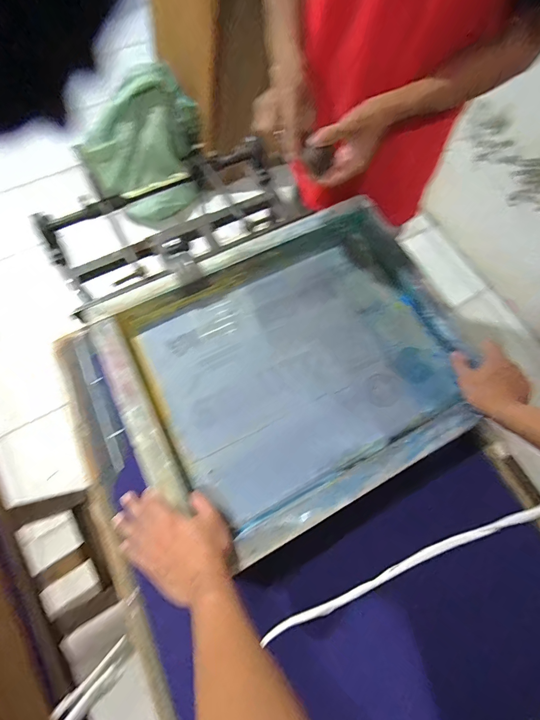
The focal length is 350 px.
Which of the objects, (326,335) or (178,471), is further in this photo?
(326,335)

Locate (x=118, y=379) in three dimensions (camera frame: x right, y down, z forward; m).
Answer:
(-0.240, 0.031, 0.545)

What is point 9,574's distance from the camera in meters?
0.485

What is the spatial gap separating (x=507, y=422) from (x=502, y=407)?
2.0cm

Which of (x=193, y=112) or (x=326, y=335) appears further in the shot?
(x=193, y=112)

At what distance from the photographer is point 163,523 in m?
0.445

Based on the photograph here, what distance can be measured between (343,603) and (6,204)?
220.8cm

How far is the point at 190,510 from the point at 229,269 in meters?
0.410

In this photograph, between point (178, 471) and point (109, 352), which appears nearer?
point (178, 471)

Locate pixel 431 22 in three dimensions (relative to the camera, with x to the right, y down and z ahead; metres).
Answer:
(0.306, -0.639, 0.654)

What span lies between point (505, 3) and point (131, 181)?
145.8 cm

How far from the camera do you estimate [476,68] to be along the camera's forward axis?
0.672 metres

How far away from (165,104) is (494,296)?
5.288 ft

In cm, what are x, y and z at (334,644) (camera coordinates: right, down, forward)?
(8.9, 39.3, 47.8)

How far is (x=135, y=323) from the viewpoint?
0.605 metres

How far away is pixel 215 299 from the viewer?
2.106ft

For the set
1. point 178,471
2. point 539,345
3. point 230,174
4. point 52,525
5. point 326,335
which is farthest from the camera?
point 539,345

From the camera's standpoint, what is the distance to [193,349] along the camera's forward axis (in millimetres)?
611

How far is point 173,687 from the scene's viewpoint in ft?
1.456

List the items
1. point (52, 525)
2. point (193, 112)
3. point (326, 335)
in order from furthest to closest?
point (193, 112) → point (52, 525) → point (326, 335)

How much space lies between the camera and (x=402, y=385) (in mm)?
600

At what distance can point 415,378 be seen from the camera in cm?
60.4

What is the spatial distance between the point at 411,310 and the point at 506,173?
115.6 centimetres
